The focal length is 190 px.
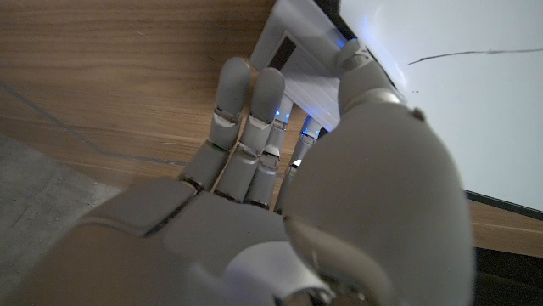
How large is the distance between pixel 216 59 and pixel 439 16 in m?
0.150

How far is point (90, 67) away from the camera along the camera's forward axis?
0.205 m

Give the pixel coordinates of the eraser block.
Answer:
(299, 59)

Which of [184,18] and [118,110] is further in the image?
[118,110]

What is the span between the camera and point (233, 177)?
10.9 centimetres

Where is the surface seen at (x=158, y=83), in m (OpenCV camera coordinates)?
(-0.124, -0.075, 0.200)

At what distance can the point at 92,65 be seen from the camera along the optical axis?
202mm

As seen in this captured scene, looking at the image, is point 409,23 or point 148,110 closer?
point 409,23

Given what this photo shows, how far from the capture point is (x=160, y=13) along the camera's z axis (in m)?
0.141

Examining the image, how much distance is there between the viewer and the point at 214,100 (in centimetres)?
19.9

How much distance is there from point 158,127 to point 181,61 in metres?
0.134

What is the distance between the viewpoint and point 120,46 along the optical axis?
0.174 metres

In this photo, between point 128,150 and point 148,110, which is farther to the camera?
point 128,150

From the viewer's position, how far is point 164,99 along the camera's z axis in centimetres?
21.8

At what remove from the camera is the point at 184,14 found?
0.138 m

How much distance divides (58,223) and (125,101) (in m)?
0.540

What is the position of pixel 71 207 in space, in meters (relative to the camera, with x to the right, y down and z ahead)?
(-0.579, 0.126, 0.537)

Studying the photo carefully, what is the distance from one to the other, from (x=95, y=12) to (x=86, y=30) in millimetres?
28
